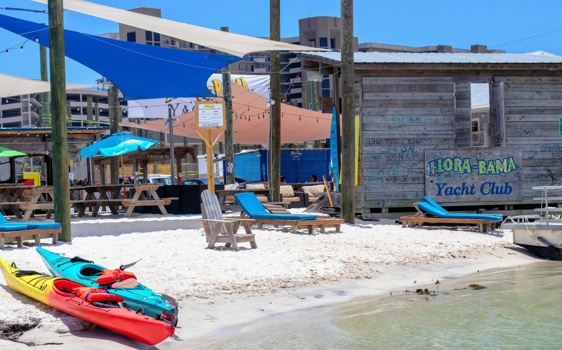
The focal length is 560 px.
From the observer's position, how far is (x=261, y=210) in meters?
11.2

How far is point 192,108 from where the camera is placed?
23.5 m

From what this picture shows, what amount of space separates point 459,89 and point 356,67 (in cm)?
292

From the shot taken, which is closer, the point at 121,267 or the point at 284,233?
the point at 121,267

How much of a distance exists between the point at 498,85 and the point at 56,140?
10.5 metres

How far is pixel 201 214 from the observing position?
1459 centimetres

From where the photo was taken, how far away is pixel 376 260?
8.76 metres

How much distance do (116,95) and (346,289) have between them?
41.2ft

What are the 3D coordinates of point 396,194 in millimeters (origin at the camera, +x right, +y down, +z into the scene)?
(2789, 469, 13445)

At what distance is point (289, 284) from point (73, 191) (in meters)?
12.6

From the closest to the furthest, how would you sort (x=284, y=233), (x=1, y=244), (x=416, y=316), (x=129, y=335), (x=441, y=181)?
1. (x=129, y=335)
2. (x=416, y=316)
3. (x=1, y=244)
4. (x=284, y=233)
5. (x=441, y=181)

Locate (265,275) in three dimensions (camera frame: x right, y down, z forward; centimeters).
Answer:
(-21, 133, 739)

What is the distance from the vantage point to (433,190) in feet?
44.4

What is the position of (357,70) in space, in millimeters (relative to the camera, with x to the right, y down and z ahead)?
(1802, -2440, 13086)

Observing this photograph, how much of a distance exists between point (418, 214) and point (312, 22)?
224ft

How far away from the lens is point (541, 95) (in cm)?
1420

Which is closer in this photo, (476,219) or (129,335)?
(129,335)

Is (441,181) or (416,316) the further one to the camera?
(441,181)

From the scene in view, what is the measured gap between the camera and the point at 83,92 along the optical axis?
7425 centimetres

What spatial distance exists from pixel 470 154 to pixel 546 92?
272cm

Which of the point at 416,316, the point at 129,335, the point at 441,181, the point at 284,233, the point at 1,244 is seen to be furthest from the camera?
the point at 441,181

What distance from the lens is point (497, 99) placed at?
1403cm

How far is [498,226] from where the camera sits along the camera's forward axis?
12.9m
